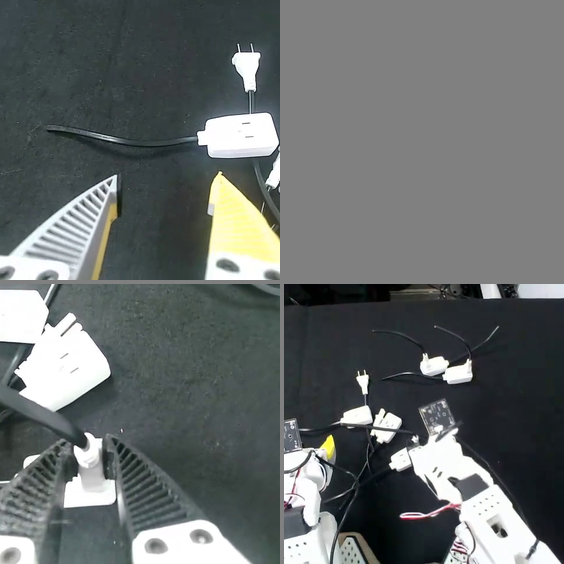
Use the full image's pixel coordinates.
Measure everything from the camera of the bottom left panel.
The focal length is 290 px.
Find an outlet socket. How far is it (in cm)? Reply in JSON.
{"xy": [63, 363], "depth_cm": 17.3}
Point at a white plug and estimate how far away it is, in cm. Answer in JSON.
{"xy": [90, 477], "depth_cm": 12.8}
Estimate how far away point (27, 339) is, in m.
0.190
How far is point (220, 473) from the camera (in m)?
0.164
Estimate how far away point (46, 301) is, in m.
0.208
